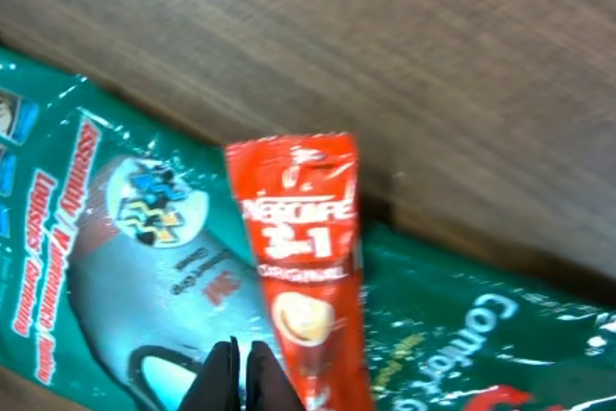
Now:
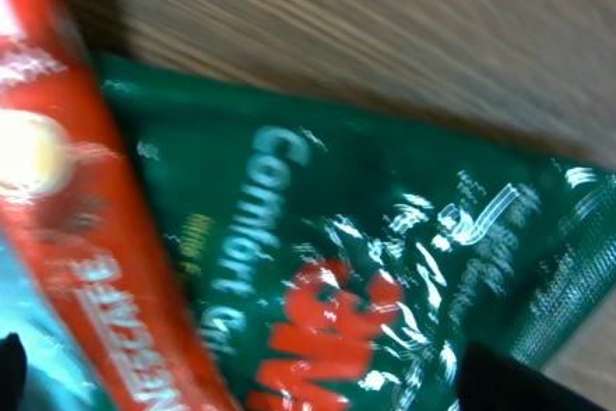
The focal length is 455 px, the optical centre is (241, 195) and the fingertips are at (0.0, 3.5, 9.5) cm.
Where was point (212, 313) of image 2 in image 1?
[399, 402]
